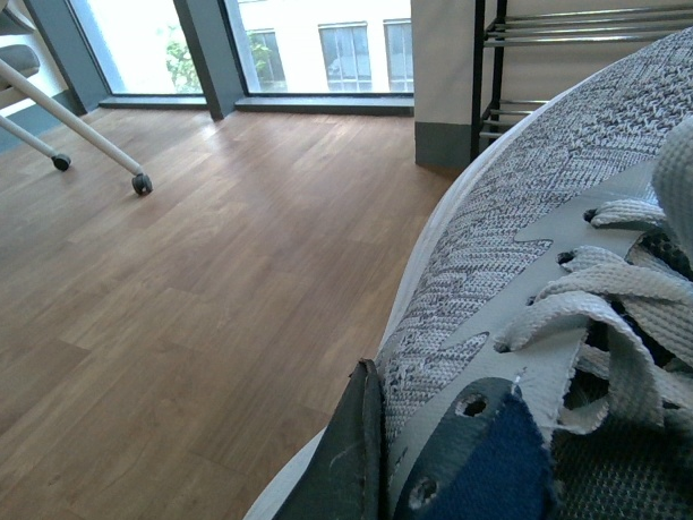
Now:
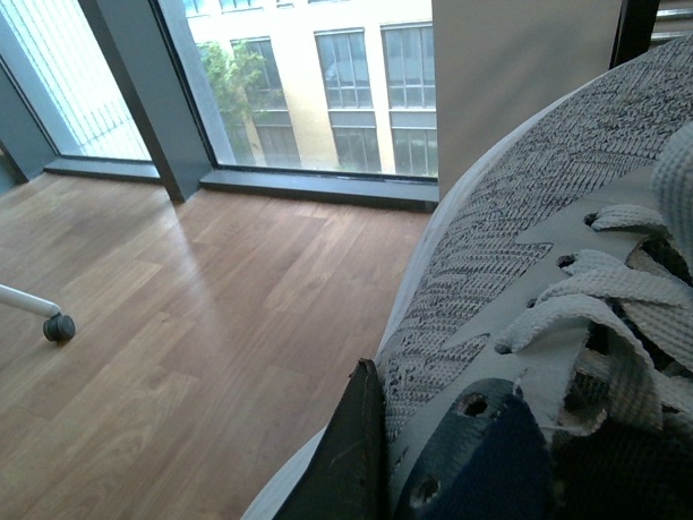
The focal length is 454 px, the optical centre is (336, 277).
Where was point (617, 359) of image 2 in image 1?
on the gripper
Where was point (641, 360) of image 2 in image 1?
on the gripper
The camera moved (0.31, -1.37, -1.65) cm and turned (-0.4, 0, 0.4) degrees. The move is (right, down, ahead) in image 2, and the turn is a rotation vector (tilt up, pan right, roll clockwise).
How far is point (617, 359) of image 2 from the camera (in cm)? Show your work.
Same point in image 1: it moves with the camera, so can't triangulate
Depth ≈ 7.2 cm
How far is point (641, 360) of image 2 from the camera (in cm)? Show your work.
Same point in image 1: it moves with the camera, so can't triangulate
Depth ≈ 7.0 cm
